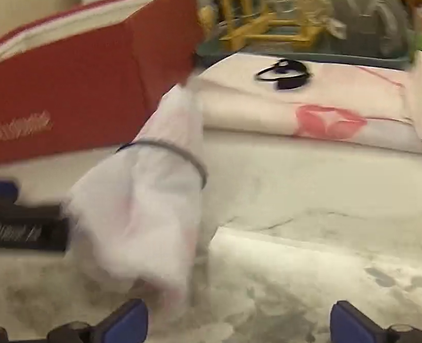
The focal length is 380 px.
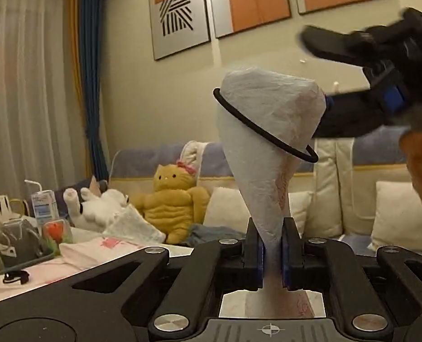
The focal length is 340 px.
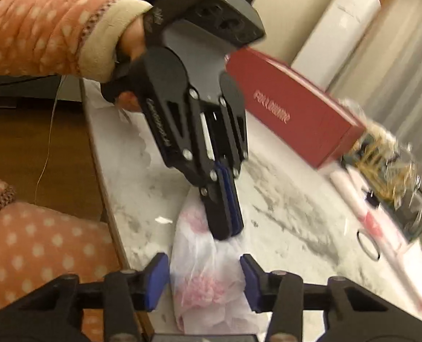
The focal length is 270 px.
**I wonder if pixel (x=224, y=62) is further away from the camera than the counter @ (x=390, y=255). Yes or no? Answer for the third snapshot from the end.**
yes

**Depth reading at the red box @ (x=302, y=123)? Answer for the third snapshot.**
~44.5 centimeters

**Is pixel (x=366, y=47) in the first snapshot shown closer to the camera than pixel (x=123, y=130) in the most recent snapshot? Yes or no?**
no

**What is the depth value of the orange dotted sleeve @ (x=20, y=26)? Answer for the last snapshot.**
~20.8 centimeters

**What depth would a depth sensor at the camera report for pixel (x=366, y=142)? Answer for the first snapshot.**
~25.9 centimeters

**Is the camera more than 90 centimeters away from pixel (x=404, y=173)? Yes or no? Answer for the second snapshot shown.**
yes

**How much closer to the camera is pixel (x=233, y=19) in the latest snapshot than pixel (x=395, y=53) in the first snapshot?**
18.6 centimeters

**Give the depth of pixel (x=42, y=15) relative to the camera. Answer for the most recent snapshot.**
~21.1 centimeters

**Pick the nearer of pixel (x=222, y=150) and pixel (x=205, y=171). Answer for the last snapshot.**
pixel (x=205, y=171)

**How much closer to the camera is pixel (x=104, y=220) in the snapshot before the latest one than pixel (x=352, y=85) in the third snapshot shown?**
40.1 centimeters

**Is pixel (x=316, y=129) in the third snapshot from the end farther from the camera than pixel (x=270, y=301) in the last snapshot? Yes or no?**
yes

